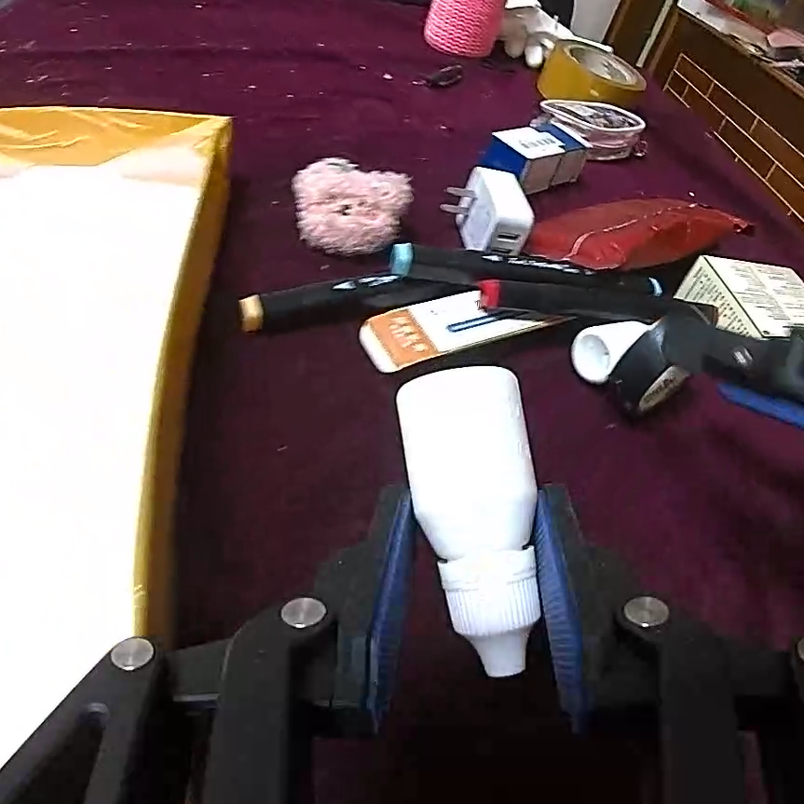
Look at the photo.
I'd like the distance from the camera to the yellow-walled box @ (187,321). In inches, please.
7.7 inches
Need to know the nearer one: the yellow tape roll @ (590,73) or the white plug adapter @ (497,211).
the white plug adapter
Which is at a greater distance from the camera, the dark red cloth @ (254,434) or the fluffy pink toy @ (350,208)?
the fluffy pink toy
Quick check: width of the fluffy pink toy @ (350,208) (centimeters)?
5.6 centimeters
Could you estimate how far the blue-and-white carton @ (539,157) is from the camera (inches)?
14.1 inches
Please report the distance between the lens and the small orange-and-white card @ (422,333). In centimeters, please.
24.1 centimeters
